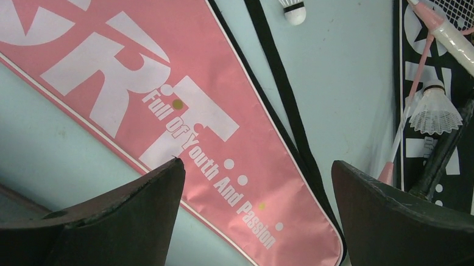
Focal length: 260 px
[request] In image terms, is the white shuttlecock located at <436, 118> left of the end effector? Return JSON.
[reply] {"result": false}
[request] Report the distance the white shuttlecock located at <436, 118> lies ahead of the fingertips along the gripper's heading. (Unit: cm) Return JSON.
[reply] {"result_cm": 18.8}
